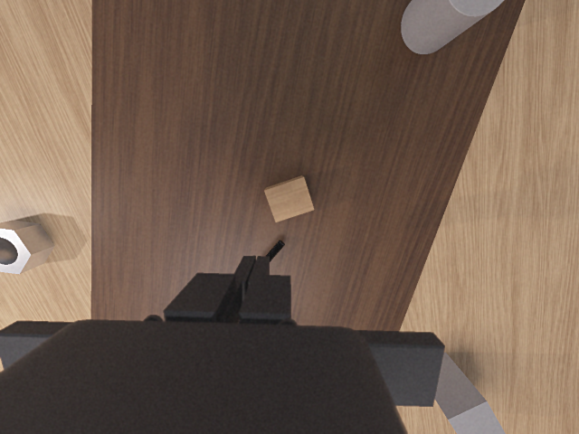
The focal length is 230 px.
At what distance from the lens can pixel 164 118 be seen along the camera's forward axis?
0.150 metres

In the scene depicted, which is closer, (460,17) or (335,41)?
(460,17)

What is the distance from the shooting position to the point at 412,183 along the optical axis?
0.540 feet

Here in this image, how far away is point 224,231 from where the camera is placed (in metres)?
0.170

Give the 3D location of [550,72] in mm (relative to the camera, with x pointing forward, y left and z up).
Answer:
(150, -172, 95)

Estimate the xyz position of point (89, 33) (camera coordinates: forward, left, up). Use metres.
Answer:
(0.139, 0.122, 0.112)

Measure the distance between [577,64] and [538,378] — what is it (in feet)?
0.863

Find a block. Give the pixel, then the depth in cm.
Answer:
[289,199], 14.9 cm

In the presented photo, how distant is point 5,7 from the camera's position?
13.4 centimetres

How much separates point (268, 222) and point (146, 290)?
11.3 centimetres

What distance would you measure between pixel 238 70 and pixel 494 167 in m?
0.191

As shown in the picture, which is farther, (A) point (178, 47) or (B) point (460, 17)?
(A) point (178, 47)

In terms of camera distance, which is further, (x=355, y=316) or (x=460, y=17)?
(x=355, y=316)

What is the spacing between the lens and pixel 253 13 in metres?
0.137

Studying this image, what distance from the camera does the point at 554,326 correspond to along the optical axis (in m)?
0.199

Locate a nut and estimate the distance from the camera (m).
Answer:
(26, 244), 0.154 m

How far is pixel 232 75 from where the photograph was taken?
0.476 feet

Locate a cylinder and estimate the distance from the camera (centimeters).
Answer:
(441, 22), 11.5 centimeters

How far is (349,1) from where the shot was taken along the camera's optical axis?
13.7 centimetres
